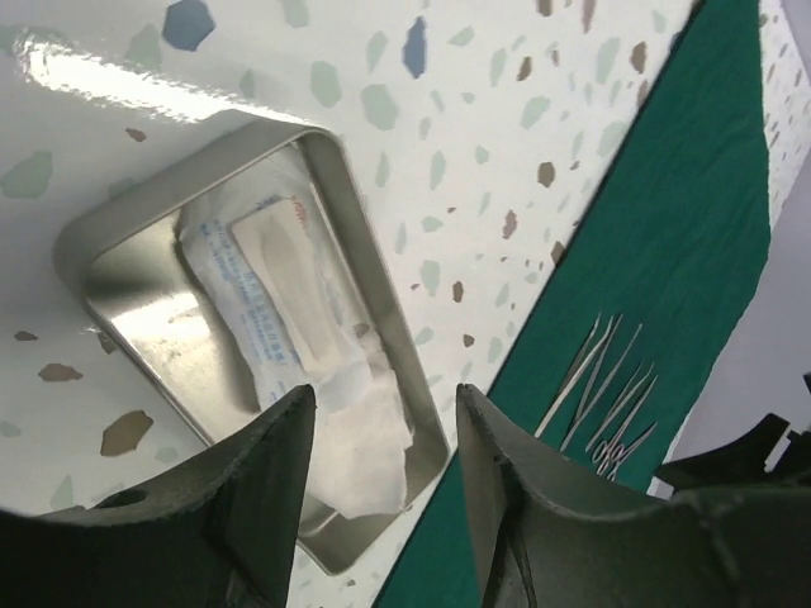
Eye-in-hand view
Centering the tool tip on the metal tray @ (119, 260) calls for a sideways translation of 8.1 cm left.
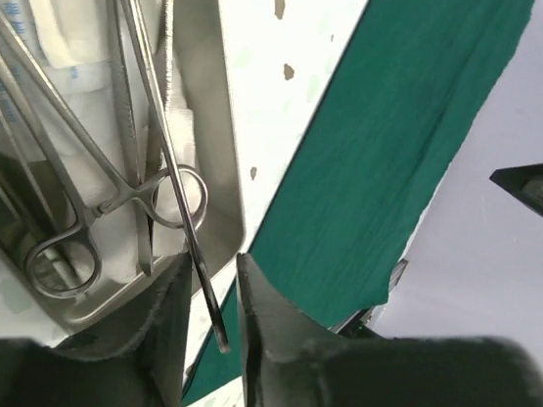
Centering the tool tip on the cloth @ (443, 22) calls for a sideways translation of 20.1 cm right.
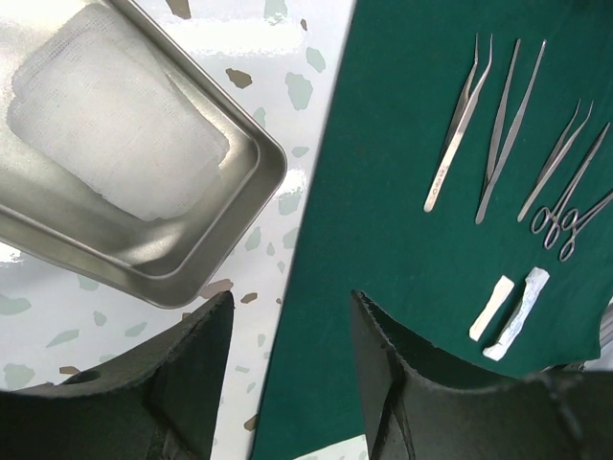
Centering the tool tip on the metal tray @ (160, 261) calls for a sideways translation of 6.6 cm left.
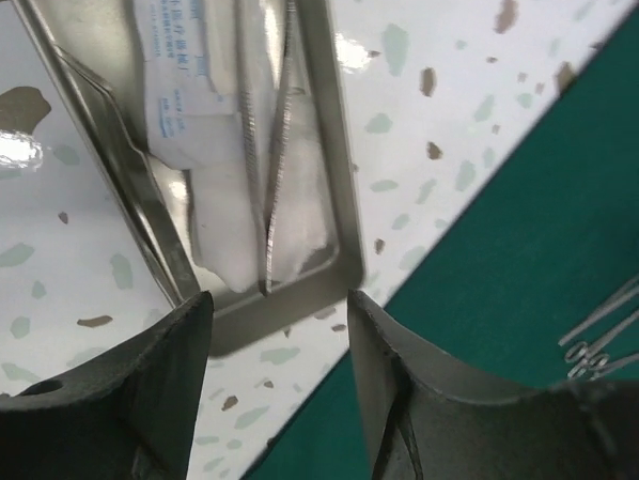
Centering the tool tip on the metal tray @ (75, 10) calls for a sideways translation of 6.4 cm left.
